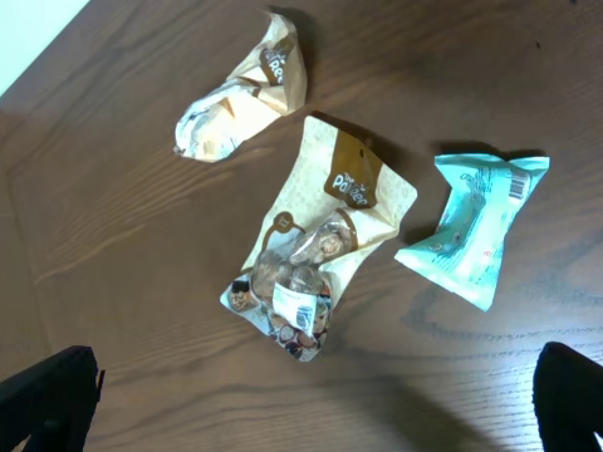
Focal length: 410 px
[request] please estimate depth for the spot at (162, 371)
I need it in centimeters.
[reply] 53.6 centimeters
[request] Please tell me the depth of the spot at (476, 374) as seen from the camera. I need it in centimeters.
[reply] 36.0 centimeters
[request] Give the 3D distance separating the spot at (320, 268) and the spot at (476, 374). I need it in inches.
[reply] 6.6 inches
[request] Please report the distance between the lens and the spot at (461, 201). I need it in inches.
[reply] 13.7 inches
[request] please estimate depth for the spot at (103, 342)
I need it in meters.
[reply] 0.589 meters
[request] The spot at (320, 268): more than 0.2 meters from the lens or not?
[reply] Yes
